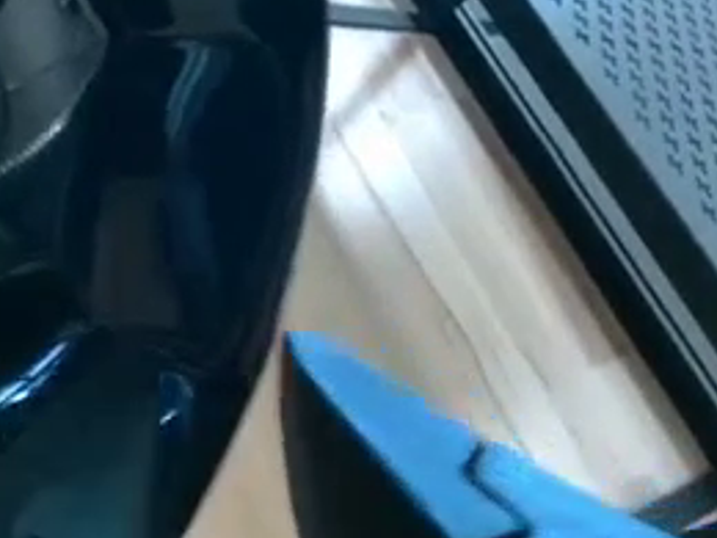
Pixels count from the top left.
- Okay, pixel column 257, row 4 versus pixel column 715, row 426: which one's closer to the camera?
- pixel column 257, row 4
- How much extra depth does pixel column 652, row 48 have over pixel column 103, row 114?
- 206 mm
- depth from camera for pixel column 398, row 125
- 501 mm
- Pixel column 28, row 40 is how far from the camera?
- 127 mm
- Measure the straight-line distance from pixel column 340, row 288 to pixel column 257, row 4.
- 293 mm
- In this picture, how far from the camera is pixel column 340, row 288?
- 402 mm
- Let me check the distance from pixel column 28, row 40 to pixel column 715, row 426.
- 456 mm
